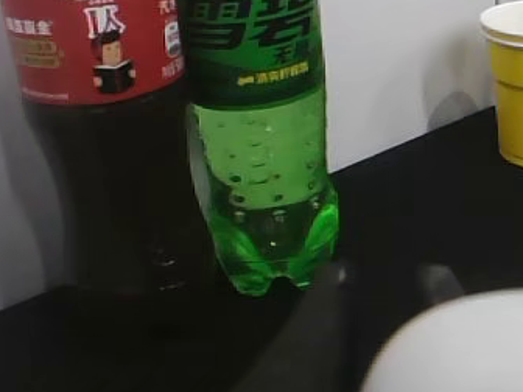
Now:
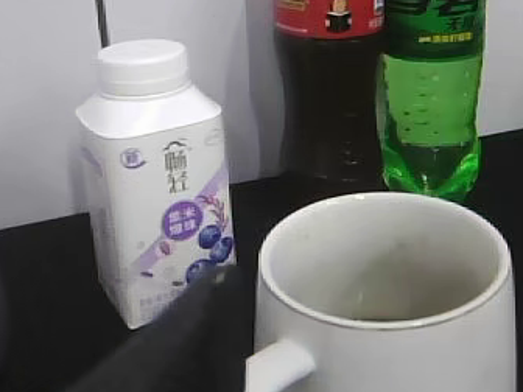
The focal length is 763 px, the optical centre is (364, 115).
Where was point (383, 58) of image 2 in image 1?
[193, 109]
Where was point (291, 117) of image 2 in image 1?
[71, 212]
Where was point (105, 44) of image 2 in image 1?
out of view
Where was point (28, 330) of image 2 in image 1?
out of view
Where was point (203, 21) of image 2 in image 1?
out of view
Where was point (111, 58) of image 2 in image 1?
out of view
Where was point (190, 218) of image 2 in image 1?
out of view
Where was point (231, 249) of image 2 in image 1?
out of view
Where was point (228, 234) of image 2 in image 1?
out of view
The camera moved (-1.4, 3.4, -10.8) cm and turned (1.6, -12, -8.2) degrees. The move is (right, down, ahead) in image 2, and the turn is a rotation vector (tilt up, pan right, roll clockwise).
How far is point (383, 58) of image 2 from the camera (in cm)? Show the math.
Match in image 1: (193, 109)
Lens distortion: small
Without the rotation = (193, 109) rotated by (-1.6, 12, 8.2) degrees = (356, 118)
Shift in y = 118 - 58 = 60 px
Pixels from centre = 118 - 115 = 3 px
Depth = (focal length · move down - pixels from centre · move ahead) / shift = (763 · 3.4 - 3 · (-10.8)) / 60 = (2594.2 - (-32.4)) / 60 = 2626.6 / 60 = 43.8 cm
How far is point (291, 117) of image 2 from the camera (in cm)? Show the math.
Match in image 1: (71, 212)
Lens distortion: small
Without the rotation = (71, 212) rotated by (-1.6, 12, 8.2) degrees = (230, 198)
Shift in y = 198 - 117 = 81 px
Pixels from centre = 198 - 115 = 83 px
Depth = (focal length · move down - pixels from centre · move ahead) / shift = (763 · 3.4 - 83 · (-10.8)) / 81 = (2594.2 - (-896.4)) / 81 = 3490.6 / 81 = 43.1 cm
